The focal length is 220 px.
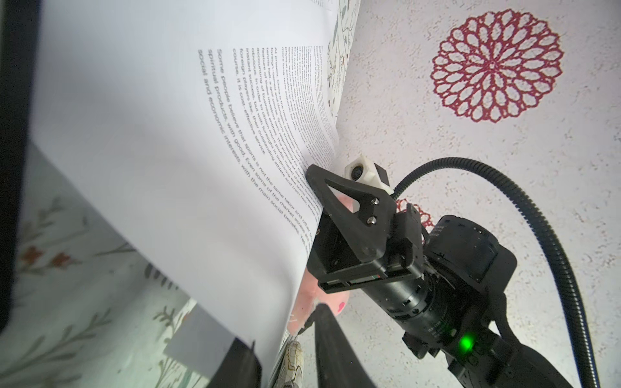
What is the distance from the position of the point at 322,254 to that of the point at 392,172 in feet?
1.123

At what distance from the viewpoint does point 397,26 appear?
0.473 meters

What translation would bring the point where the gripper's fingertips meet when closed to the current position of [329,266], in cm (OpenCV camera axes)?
(3.2, 0.9, 9.0)

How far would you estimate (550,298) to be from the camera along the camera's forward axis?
372mm

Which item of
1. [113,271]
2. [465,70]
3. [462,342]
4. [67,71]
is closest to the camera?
[67,71]

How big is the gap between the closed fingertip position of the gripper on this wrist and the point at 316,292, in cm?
18.5

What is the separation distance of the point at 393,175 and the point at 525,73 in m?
0.282

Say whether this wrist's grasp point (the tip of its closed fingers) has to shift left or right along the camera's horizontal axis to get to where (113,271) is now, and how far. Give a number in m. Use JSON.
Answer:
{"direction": "left", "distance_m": 0.061}

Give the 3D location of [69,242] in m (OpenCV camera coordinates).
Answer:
(-0.063, 0.014, 0.061)

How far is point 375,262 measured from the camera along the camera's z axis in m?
0.155

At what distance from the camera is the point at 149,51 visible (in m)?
0.065

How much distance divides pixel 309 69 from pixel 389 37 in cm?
38.3

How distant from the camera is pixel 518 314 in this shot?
38.2cm

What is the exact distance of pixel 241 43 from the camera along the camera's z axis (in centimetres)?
10.7

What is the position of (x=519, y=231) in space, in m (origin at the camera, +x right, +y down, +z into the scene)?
(0.409, 0.067, 0.389)

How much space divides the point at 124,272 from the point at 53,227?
29mm

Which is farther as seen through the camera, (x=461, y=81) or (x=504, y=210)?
(x=461, y=81)

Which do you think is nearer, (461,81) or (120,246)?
(120,246)

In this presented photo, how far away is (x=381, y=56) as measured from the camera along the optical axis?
48.0cm

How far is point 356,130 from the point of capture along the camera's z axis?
0.485 metres

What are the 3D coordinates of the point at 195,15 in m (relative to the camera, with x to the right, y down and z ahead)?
(-0.035, -0.060, 0.079)

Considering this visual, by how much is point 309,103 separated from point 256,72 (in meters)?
0.115

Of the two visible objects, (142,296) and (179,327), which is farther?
(179,327)

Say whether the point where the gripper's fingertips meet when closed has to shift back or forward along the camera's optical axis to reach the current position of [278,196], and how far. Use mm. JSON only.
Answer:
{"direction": "forward", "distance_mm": 46}

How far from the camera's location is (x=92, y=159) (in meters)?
0.060

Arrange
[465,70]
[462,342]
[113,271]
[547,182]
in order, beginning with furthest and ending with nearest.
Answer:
[465,70], [547,182], [462,342], [113,271]

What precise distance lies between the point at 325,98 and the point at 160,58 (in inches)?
10.33
